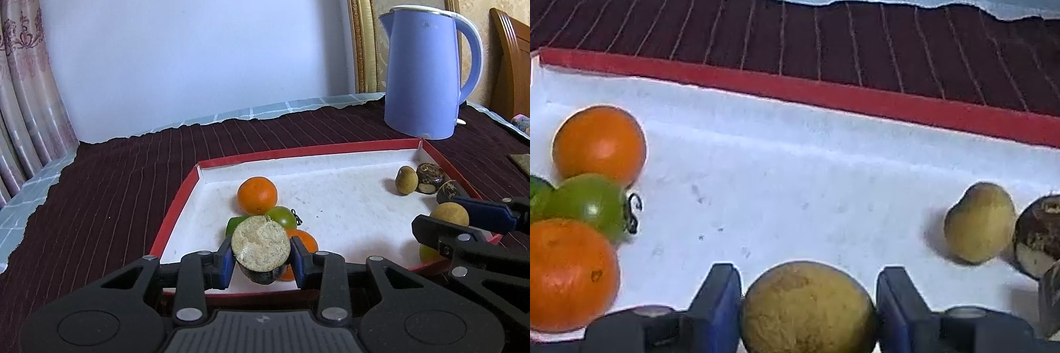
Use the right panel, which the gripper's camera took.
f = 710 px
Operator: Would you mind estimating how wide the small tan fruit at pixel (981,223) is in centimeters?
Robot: about 2.8 centimeters
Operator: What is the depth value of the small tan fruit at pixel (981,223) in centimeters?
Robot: about 26.5 centimeters
